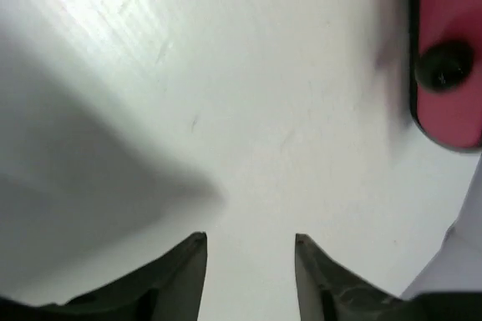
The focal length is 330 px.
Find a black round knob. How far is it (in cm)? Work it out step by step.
Location: (444, 66)
Opposite edges: (435, 45), (456, 87)
Apparent span = sqrt((456 - 435)**2 + (87 - 45)**2) = 47 px
Real span ~ 2.6 cm
Depth = focal length * real span / apparent span = 330 * 2.6 / 47 = 18.3 cm
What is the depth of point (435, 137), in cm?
24.6
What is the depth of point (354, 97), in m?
0.207
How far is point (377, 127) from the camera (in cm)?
24.7
